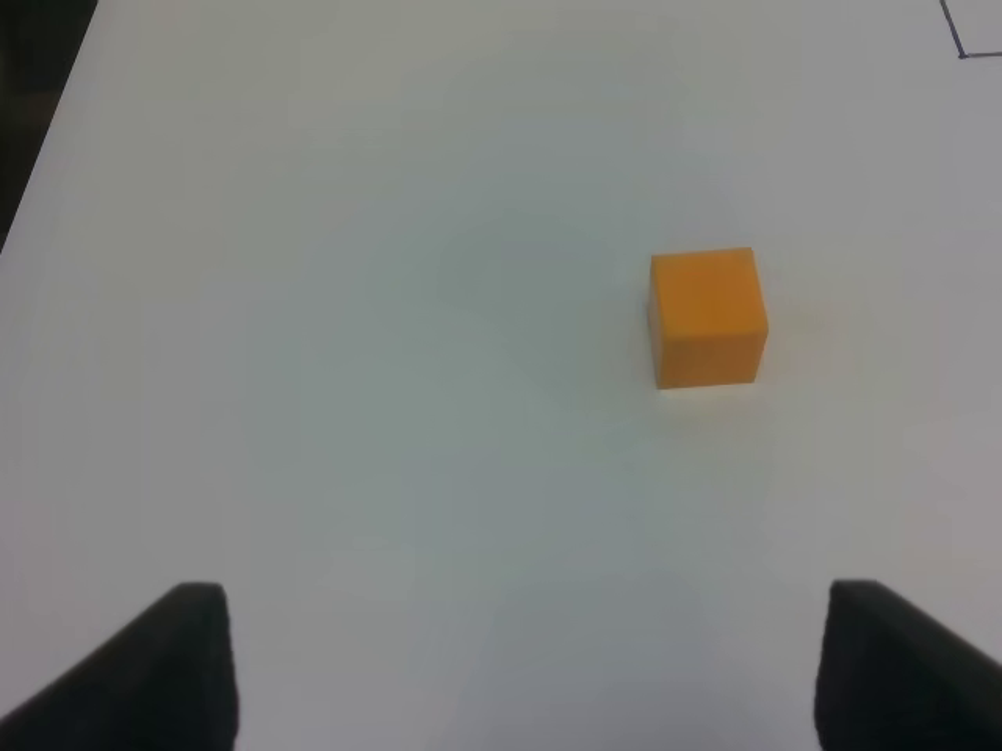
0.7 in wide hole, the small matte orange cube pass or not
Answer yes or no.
no
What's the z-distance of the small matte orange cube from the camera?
14.4 in
